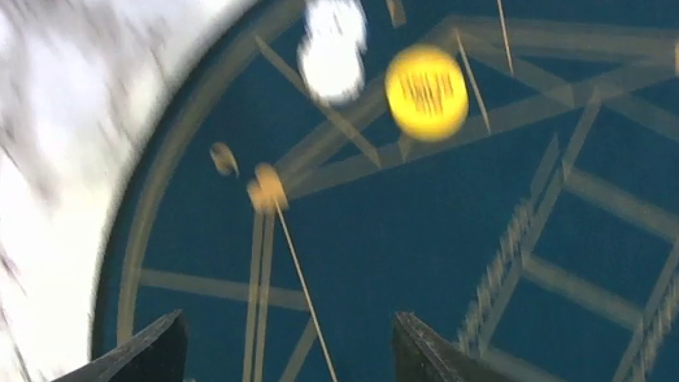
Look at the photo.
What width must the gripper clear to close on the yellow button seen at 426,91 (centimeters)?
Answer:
5.2 cm
